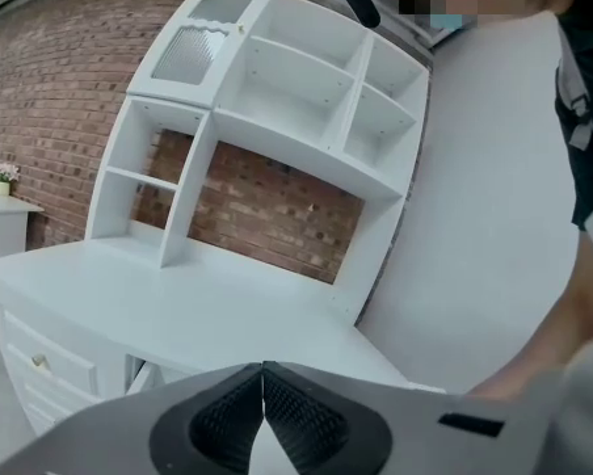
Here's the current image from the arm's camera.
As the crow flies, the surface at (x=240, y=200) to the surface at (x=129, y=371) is 74.0 cm.
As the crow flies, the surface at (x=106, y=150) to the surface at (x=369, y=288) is 99.0 cm.
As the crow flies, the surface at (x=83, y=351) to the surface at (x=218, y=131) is 74.1 cm.
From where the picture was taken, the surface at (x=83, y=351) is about 16.6 cm away.
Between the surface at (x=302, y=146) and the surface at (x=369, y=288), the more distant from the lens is the surface at (x=369, y=288).
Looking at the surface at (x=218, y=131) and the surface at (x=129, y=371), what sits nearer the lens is the surface at (x=129, y=371).
